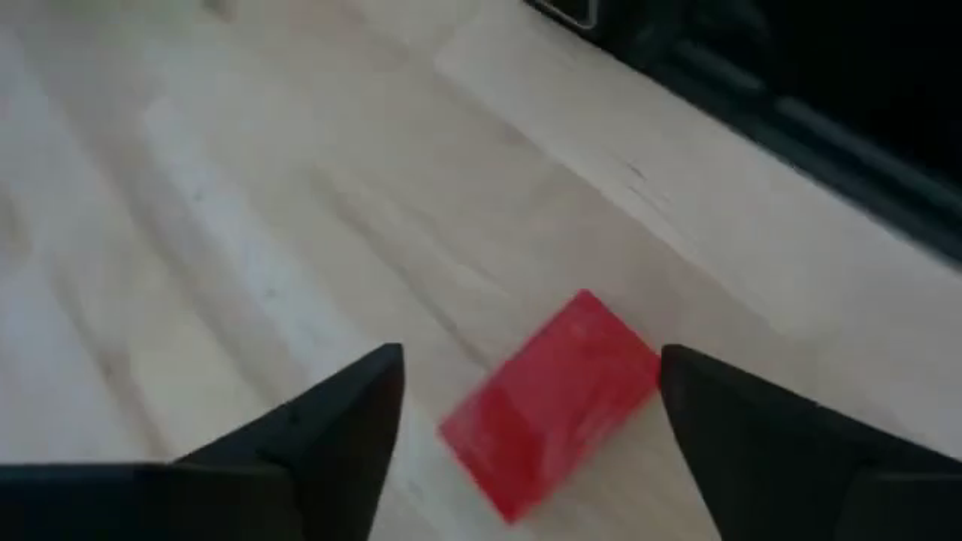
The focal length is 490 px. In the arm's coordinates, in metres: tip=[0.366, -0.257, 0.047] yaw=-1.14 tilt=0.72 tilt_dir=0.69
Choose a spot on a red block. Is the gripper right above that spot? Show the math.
Red block: pixel (555, 404)
Spot straight below the gripper: (546, 380)
Error right in the picture ≈ 0.002 m
Error up in the picture ≈ -0.007 m
Picture right, in the arm's axes = (cos(yaw), sin(yaw)) = (cos(-1.14), sin(-1.14)) = (0.418, -0.909)
Picture up, in the arm's axes = (-sin(yaw), cos(yaw)) = (0.909, 0.418)
Move = error right × picture right + error up × picture up = 0.002 × (0.418, -0.909) + (-0.007) × (0.909, 0.418) = (-0.006, -0.005) m
New position = tip + move = (0.366, -0.257) + (-0.006, -0.005) = (0.360, -0.262) m
Length of the move = √((-0.006)² + (-0.005)²) = 0.008 m
Lined up (within 0.02 m)? 0.008 < 0.02, so yes
